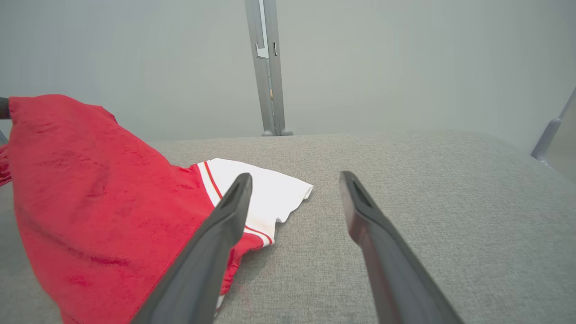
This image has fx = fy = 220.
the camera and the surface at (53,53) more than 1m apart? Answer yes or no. no
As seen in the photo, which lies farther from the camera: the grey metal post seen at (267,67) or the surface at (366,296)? the grey metal post seen at (267,67)
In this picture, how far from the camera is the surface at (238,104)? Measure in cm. about 71.0cm
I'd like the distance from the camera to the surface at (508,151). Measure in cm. about 34.3cm
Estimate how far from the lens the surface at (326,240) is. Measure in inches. about 8.5in
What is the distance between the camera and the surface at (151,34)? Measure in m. about 0.601m
